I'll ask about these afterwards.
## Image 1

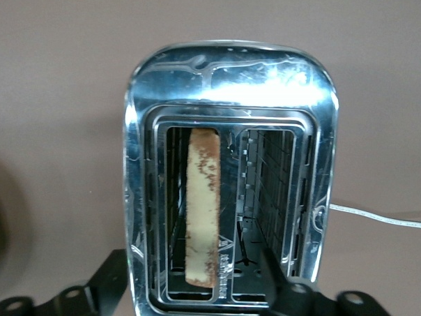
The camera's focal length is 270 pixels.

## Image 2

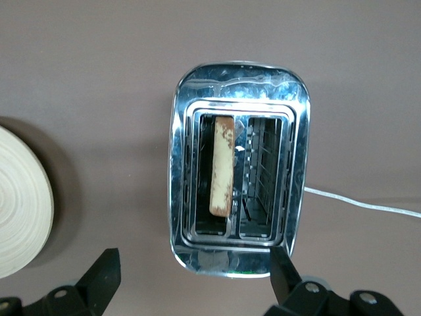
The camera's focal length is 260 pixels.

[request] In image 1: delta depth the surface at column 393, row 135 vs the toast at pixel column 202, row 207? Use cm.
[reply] 19.5 cm farther.
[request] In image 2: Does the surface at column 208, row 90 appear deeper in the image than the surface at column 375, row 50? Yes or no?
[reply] No
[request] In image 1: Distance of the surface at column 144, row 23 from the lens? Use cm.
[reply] Its depth is about 33.5 cm.
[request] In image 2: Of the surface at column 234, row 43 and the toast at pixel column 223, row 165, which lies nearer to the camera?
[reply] The toast at pixel column 223, row 165, it seems.
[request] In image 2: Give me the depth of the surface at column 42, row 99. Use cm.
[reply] I'd say 45.3 cm.
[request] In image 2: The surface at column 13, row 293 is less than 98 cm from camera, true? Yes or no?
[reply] Yes
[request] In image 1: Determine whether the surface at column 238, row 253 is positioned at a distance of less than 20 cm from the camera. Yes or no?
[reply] No
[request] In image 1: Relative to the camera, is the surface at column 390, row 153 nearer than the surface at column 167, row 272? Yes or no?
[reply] No
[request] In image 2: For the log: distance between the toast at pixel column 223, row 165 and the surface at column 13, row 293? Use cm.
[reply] Just about 55.9 cm.
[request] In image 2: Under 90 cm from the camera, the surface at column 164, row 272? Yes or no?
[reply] Yes
